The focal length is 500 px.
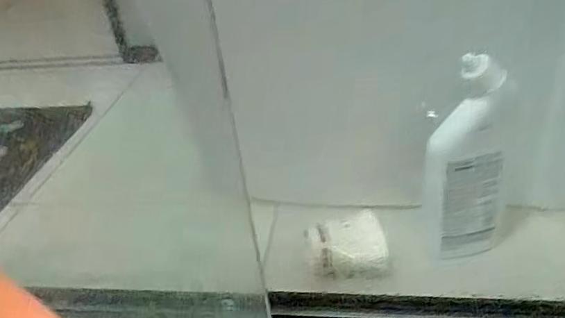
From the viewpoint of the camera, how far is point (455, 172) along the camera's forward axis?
21.02 inches

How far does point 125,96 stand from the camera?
1043mm

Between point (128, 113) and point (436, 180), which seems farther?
point (128, 113)

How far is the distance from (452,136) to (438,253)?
15.5 centimetres

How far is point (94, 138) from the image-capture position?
1143mm

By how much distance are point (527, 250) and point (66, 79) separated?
97.9 cm

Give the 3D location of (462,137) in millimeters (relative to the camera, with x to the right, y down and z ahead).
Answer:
(184, -22, 508)

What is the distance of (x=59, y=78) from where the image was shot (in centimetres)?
113.0

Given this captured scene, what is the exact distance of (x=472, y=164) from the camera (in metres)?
0.53

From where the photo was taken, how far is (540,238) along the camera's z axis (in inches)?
25.26

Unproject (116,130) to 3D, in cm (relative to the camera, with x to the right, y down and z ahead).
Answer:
(-37.8, -6.6, 113.7)

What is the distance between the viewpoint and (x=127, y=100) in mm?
1055

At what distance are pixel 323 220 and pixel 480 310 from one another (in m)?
0.21

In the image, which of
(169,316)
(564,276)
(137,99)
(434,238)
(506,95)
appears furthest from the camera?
(137,99)

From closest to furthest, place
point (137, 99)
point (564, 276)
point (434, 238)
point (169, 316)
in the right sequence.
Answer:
point (169, 316), point (434, 238), point (564, 276), point (137, 99)

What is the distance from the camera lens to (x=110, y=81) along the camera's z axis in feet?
3.52

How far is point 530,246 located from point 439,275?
0.12m

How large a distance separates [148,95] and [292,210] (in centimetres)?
51.0

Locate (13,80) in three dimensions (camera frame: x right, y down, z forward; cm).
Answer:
(-64.9, -19.0, 120.2)

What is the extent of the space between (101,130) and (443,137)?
861 mm

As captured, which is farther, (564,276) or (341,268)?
(564,276)

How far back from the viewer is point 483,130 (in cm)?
50.2

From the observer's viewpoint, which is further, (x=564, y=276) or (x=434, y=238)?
(x=564, y=276)
